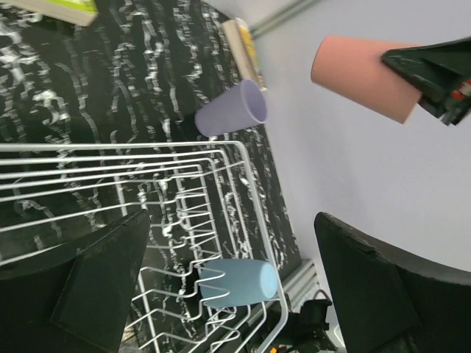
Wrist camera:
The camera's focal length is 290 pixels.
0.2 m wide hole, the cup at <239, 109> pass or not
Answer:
yes
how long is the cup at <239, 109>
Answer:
I'd say 5.5 in.
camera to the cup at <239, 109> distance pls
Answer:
It's about 19.9 in away.
